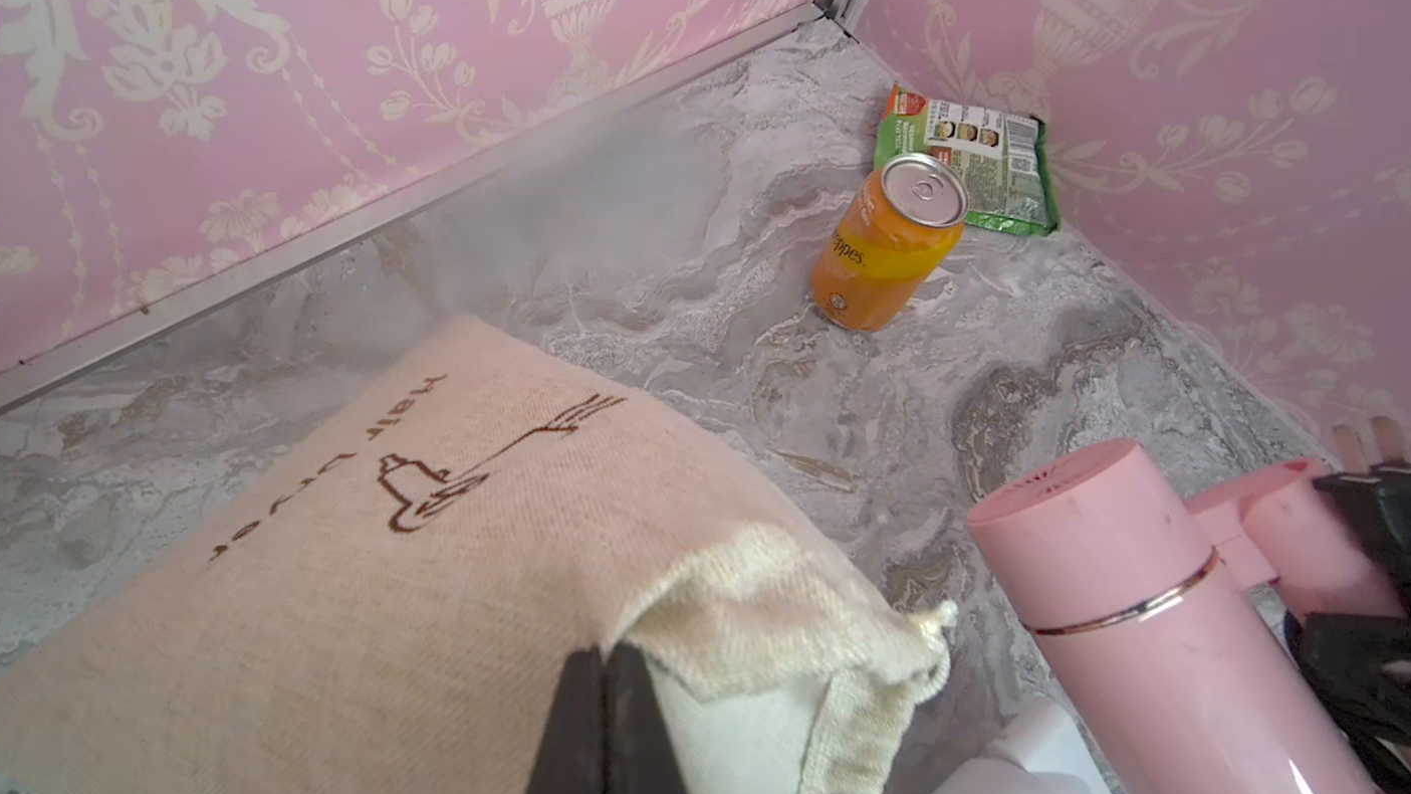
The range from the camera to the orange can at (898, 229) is 0.403 meters.
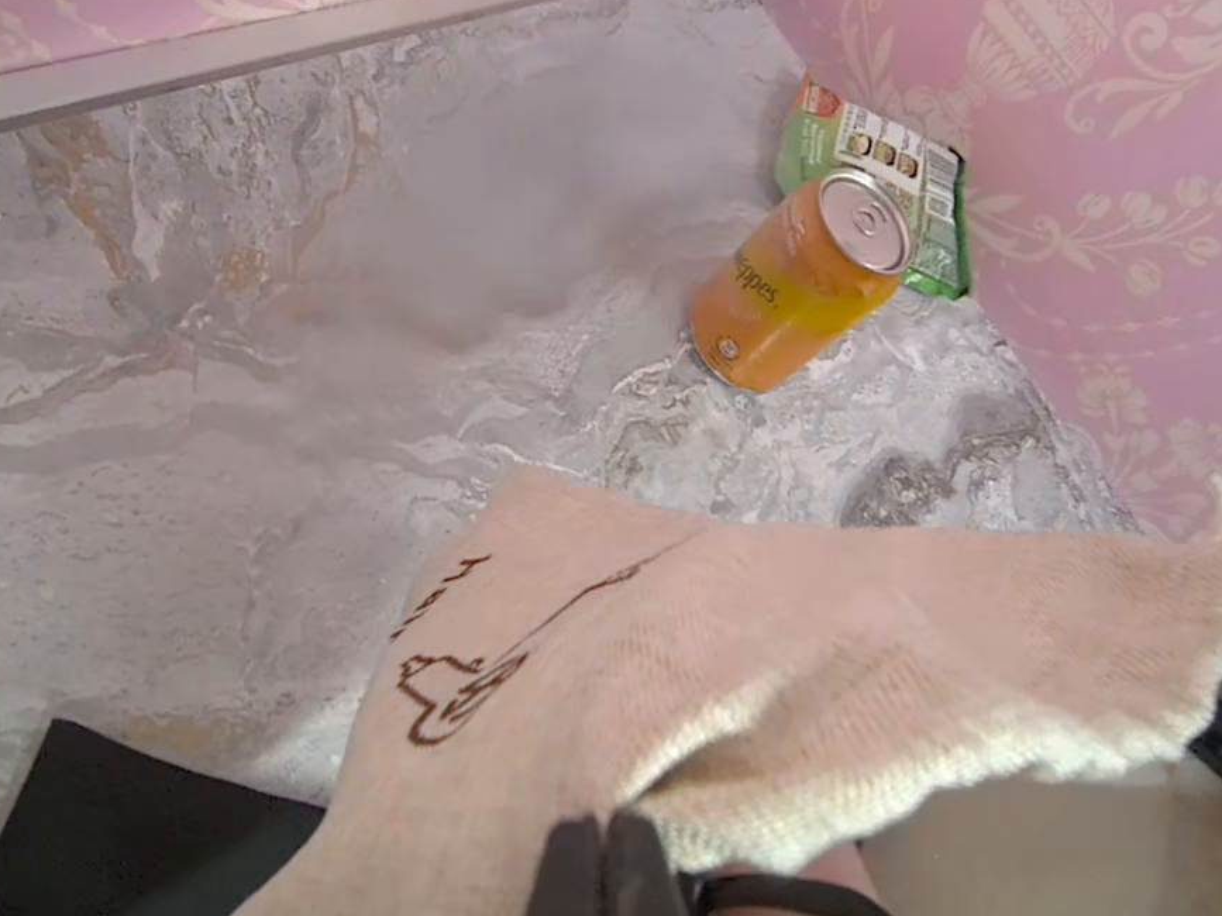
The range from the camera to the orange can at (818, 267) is 0.429 meters.
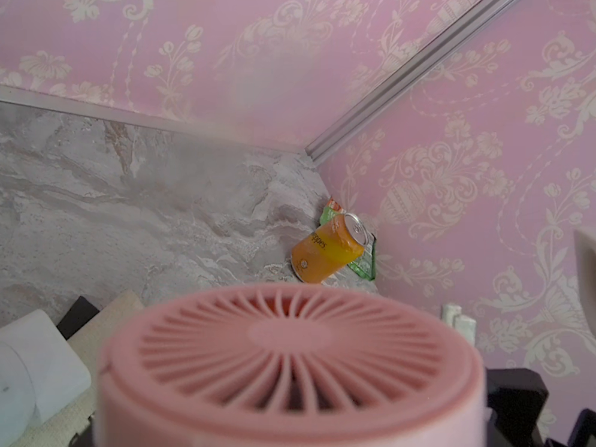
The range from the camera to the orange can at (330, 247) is 0.582 meters.
